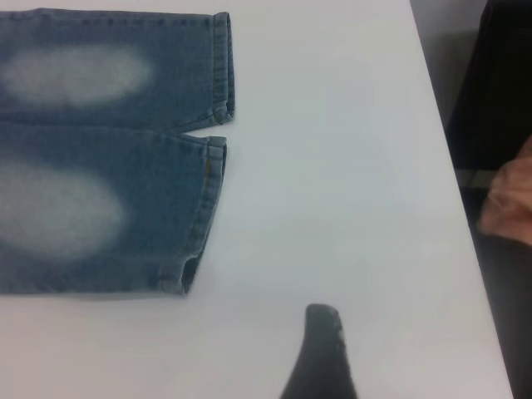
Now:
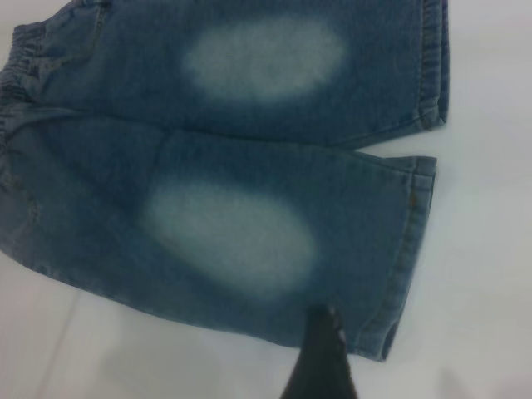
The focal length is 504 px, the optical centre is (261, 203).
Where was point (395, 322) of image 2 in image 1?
[195, 264]
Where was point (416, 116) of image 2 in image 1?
[210, 113]
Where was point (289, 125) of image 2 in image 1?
[101, 122]
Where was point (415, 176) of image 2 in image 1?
[209, 147]
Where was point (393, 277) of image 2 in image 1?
[193, 228]
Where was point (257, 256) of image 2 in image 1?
[64, 225]
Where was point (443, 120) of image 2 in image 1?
[231, 116]
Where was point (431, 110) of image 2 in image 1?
[221, 108]
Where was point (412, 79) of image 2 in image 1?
[206, 90]
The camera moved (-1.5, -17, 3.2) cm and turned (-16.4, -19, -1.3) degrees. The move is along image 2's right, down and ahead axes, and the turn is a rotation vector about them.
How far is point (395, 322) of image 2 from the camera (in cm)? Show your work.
Match in image 1: (195, 264)
Lens distortion: small
Without the rotation = (195, 264) rotated by (16.4, 19, 1.3) degrees = (365, 118)
Disparity in y = 118 - 322 = -204 px
Pixels from centre = 118 - 203 = -85 px
Depth = (focal length * move down - pixels from centre * move ahead) / disparity = (504 * (-17) - (-85) * 3.2) / (-204) = (-8568 - (-272)) / (-204) = -8296 / (-204) = 40.7 cm
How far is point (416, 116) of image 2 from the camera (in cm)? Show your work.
Match in image 1: (210, 113)
Lens distortion: small
Without the rotation = (210, 113) rotated by (16.4, 19, 1.3) degrees = (388, -53)
Disparity in y = -53 - 116 = -169 px
Pixels from centre = -53 - 203 = -256 px
Depth = (focal length * move down - pixels from centre * move ahead) / disparity = (504 * (-17) - (-256) * 3.2) / (-169) = (-8568 - (-819.2)) / (-169) = -7748.8 / (-169) = 45.9 cm
